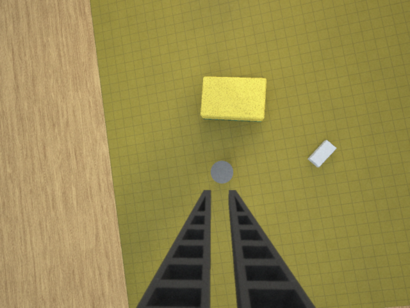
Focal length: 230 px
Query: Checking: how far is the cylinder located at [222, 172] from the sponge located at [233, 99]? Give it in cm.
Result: 13.4 cm
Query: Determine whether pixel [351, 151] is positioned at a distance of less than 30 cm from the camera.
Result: No
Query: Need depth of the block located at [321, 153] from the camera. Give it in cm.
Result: 39.4 cm
